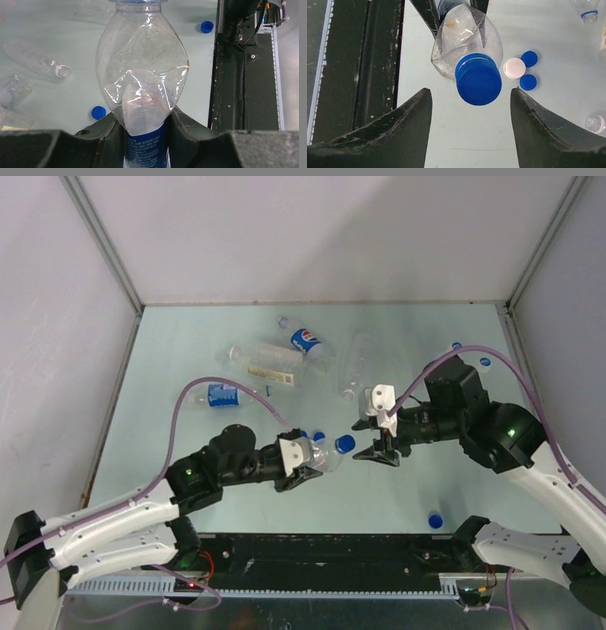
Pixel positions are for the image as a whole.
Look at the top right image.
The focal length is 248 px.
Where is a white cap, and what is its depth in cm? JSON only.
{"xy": [514, 67], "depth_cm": 46.1}
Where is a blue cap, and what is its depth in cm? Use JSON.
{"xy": [478, 78], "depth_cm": 15.6}
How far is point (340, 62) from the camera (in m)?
0.419
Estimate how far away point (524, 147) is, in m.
0.104
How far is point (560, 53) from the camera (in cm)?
49.2
